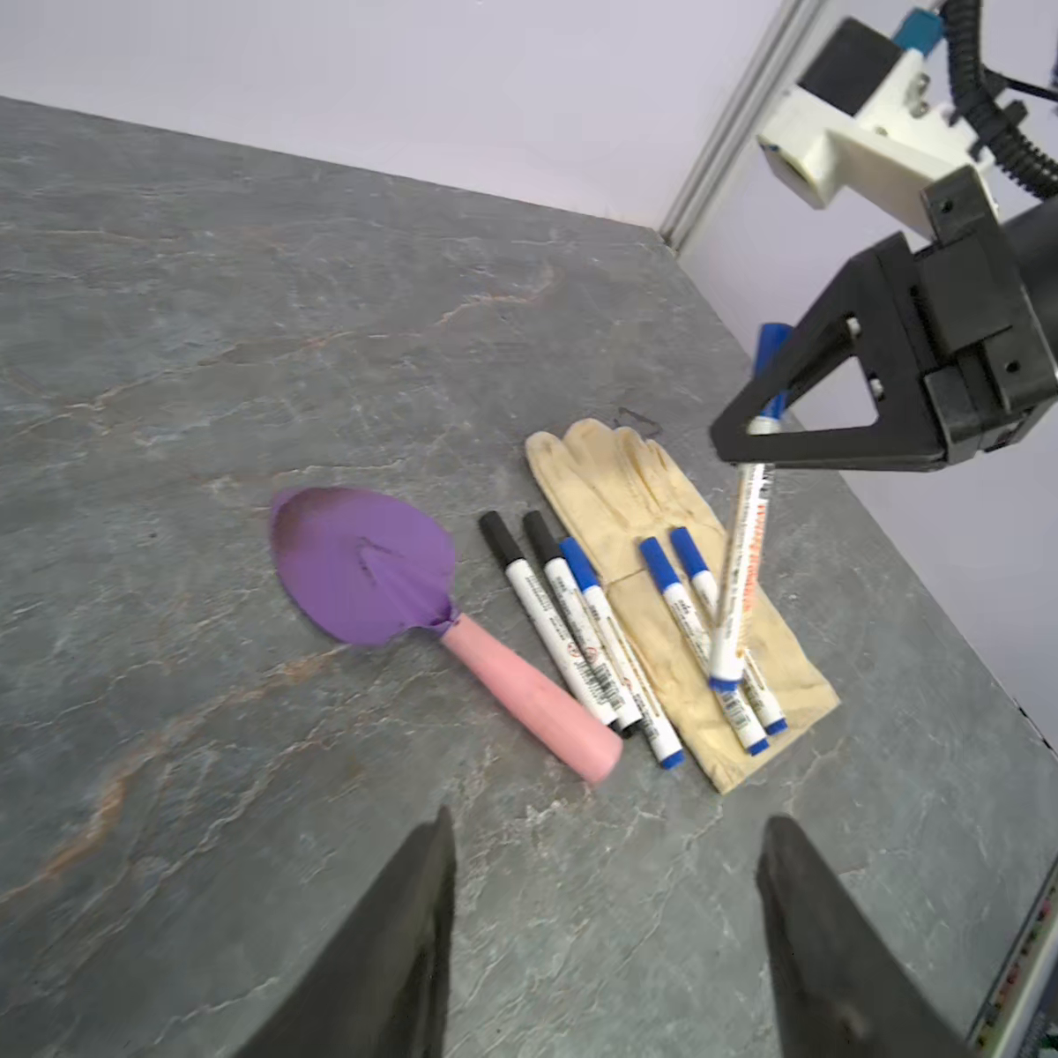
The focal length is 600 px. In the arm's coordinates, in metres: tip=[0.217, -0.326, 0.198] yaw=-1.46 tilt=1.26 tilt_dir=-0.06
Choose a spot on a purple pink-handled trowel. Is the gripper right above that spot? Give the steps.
Purple pink-handled trowel: at (367, 567)
Spot straight below the gripper: (357, 1009)
Error right in the picture ~ -0.040 m
Error up in the picture ~ 0.152 m
Picture right, in the arm's axes = (cos(yaw), sin(yaw)) = (cos(-1.46), sin(-1.46)) = (0.111, -0.994)
Picture up, in the arm's axes = (-sin(yaw), cos(yaw)) = (0.994, 0.111)
Move = error right * picture right + error up * picture up = -0.040 * (0.111, -0.994) + 0.152 * (0.994, 0.111) = (0.147, 0.057) m
New position = tip + move = (0.217, -0.326) + (0.147, 0.057) = (0.364, -0.269) m
Distance to move = sqrt(0.147**2 + 0.057**2) = 0.158 m
Lined up (within 0.02 m)? 0.158 >= 0.02, so no
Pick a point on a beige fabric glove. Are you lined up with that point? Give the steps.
Beige fabric glove: at (615, 477)
Spot straight below the gripper: (357, 1009)
Error right in the picture ~ 0.102 m
Error up in the picture ~ 0.280 m
Picture right, in the arm's axes = (cos(yaw), sin(yaw)) = (cos(-1.46), sin(-1.46)) = (0.111, -0.994)
Picture up, in the arm's axes = (-sin(yaw), cos(yaw)) = (0.994, 0.111)
Move = error right * picture right + error up * picture up = 0.102 * (0.111, -0.994) + 0.280 * (0.994, 0.111) = (0.290, -0.070) m
New position = tip + move = (0.217, -0.326) + (0.290, -0.070) = (0.507, -0.396) m
Distance to move = sqrt(0.290**2 + (-0.070)**2) = 0.298 m
Lined up (within 0.02 m)? 0.298 >= 0.02, so no
